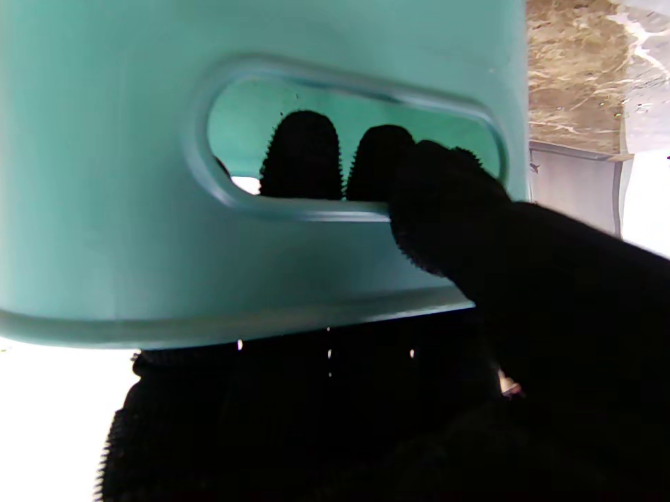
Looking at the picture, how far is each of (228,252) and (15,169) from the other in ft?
0.149

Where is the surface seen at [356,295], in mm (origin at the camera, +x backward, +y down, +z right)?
(-97, 11, 6)

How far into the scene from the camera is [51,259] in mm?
82

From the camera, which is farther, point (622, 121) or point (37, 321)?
point (622, 121)

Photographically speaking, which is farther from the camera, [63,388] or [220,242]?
[63,388]

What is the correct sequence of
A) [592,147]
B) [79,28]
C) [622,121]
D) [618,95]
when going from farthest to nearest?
[592,147]
[622,121]
[618,95]
[79,28]

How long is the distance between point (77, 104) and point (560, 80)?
1.318 feet

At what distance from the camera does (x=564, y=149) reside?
762 mm

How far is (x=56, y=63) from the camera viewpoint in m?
0.079

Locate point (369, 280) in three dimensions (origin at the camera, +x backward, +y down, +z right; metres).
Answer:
(-0.098, 0.008, 0.009)

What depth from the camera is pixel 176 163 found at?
8.3 cm

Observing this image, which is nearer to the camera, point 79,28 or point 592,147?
point 79,28

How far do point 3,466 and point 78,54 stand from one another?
453mm

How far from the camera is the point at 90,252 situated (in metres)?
0.082

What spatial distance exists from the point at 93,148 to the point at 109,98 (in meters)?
0.011

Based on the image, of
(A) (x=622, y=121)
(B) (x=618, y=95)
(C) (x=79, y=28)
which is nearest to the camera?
(C) (x=79, y=28)

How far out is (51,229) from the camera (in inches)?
3.21

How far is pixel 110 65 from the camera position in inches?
3.11

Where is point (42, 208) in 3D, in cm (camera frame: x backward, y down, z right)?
(-8.1, -0.9, -5.9)

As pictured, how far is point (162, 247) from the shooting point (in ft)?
0.275

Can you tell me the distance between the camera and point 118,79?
8.0cm

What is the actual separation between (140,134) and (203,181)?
0.050 ft

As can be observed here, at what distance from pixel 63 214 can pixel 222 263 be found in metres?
0.033
